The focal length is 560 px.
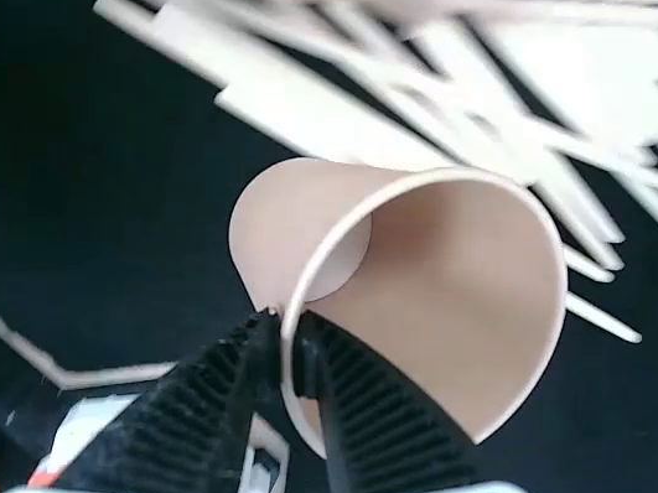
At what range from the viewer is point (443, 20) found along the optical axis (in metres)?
0.186

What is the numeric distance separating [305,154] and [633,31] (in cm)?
11.5

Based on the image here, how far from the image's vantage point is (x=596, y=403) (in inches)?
9.98

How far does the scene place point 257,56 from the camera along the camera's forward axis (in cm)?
19.0

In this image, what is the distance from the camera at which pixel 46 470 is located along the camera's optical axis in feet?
0.838

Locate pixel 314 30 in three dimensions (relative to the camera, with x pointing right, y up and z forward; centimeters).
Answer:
(-0.5, 7.1, 18.7)

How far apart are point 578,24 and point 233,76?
11.4 cm

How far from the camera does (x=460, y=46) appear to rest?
189mm

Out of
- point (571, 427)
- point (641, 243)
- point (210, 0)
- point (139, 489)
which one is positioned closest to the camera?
point (139, 489)

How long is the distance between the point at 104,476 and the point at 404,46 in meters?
0.158

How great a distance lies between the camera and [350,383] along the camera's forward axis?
0.353 ft

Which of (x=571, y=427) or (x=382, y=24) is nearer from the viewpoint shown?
(x=382, y=24)

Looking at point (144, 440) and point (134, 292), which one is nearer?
point (144, 440)

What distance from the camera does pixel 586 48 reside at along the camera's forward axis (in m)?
0.189

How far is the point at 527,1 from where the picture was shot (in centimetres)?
18.3

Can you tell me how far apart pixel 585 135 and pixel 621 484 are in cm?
17.8

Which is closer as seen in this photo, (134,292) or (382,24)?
(382,24)

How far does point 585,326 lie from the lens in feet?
0.775

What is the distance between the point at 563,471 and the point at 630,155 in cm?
15.5

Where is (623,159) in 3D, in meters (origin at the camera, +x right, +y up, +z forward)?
(0.106, 0.031, 0.205)

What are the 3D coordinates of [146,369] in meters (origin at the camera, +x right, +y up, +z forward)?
(-0.079, -0.054, 0.243)

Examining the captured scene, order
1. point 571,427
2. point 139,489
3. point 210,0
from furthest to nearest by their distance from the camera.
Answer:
point 571,427 > point 210,0 > point 139,489
